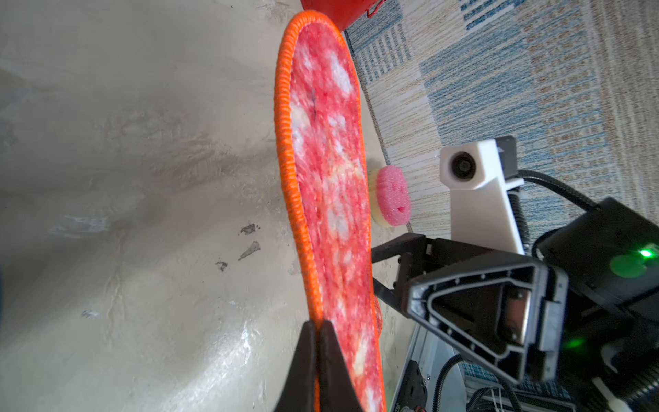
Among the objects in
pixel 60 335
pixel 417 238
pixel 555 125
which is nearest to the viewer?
pixel 60 335

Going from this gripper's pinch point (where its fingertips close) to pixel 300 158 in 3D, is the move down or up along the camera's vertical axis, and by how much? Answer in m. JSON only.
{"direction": "up", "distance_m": 0.069}

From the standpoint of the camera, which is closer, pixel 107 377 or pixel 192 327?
pixel 107 377

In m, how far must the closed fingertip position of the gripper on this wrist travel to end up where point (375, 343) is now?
0.053

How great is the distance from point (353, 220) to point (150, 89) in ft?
0.573

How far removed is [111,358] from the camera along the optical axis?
13.2 cm

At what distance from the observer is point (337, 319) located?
4.35 inches

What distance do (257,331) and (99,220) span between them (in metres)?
0.138

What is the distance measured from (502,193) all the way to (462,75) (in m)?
0.335

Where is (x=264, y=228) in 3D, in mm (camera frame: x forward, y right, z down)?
(225, -54, 26)

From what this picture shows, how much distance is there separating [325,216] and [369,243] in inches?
1.57

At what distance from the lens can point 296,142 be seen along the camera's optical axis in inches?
4.24

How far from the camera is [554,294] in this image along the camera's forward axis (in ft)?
0.468

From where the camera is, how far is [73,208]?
0.131 m

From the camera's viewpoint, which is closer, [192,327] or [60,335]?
[60,335]

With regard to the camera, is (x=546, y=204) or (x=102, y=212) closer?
(x=102, y=212)

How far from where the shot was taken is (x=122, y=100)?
0.158m

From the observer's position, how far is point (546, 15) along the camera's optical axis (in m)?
0.327

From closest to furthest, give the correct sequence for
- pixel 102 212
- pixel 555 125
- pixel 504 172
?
pixel 102 212
pixel 504 172
pixel 555 125

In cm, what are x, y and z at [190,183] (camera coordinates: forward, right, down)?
(18.2, -10.1, -1.2)

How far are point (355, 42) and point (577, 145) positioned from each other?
0.410 m

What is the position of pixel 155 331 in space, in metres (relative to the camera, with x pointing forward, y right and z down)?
(0.149, -0.105, 0.080)

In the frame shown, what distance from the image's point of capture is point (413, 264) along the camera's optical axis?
0.195 metres

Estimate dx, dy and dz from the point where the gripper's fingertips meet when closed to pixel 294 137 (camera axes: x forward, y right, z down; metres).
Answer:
(0.012, -0.011, -0.078)

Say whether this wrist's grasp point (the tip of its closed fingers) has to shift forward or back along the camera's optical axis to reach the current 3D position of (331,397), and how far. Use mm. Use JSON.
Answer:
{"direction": "back", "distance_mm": 37}

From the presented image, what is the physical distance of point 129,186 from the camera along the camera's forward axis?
152 mm

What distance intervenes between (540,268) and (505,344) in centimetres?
4.6
